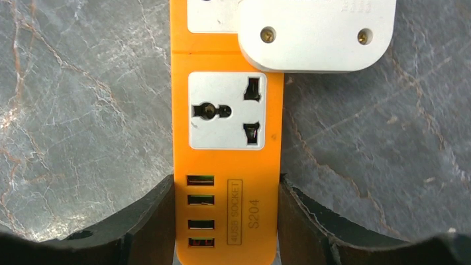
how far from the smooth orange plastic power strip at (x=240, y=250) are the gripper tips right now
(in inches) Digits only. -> 1.4
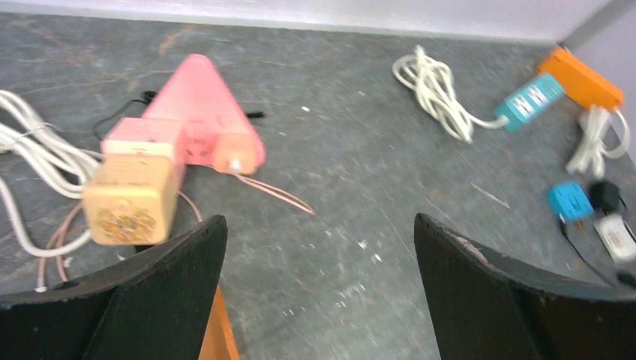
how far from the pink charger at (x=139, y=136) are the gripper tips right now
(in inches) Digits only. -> 9.0
